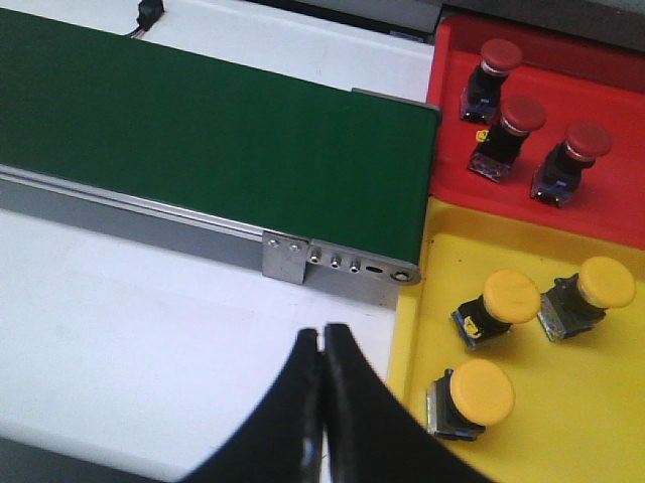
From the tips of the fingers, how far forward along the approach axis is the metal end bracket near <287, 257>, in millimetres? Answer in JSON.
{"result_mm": 236}
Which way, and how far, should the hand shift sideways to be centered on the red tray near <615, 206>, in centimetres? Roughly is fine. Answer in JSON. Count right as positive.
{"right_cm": 27}
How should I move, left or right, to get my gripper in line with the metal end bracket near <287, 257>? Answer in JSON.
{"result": "left"}
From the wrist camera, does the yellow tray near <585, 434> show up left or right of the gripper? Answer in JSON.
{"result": "right"}
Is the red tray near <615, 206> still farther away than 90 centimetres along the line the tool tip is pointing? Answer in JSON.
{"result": false}
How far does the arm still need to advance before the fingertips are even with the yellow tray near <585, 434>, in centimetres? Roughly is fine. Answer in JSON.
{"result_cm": 19}
